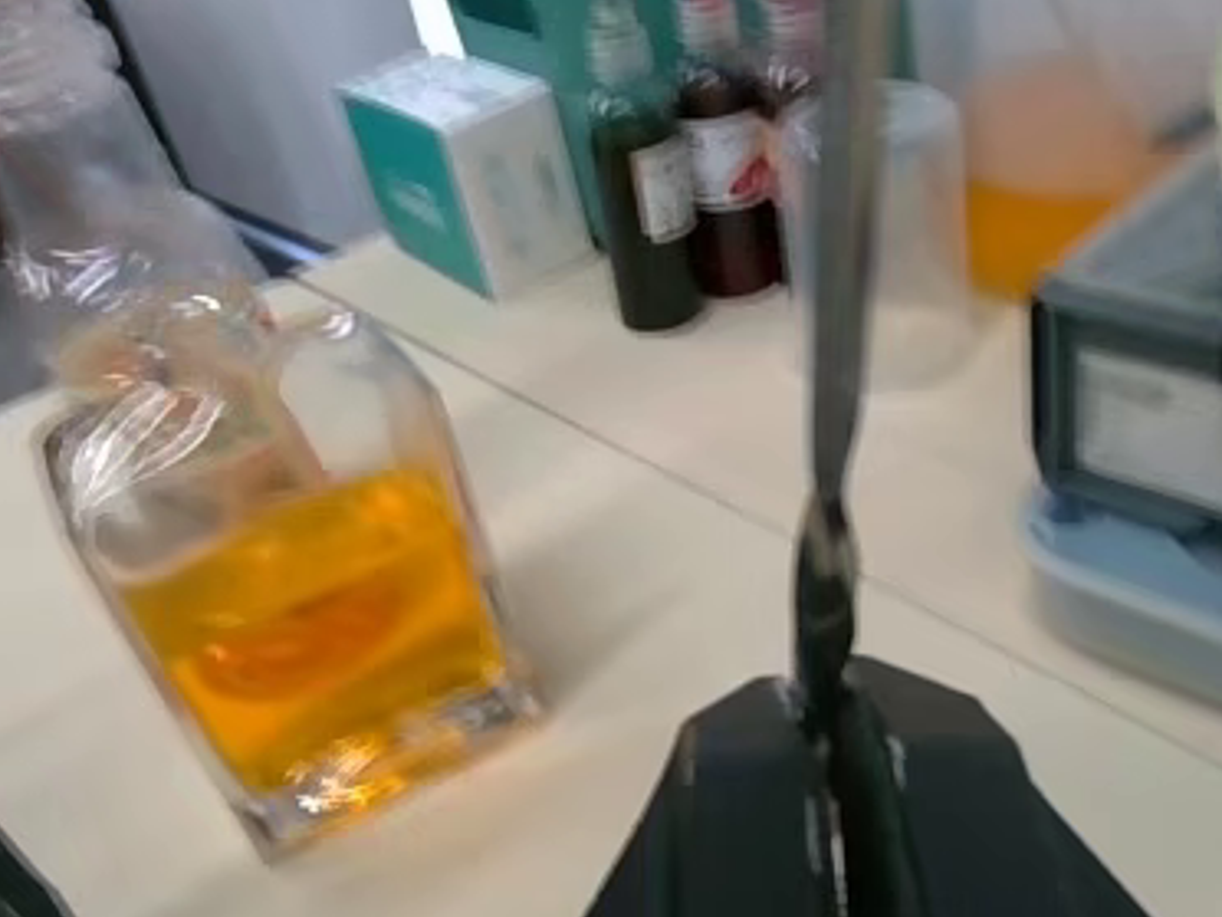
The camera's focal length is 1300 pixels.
> Does the liquid at 336,626 have a width larger than 3 cm? Write 1 for yes and 0 for no.
1
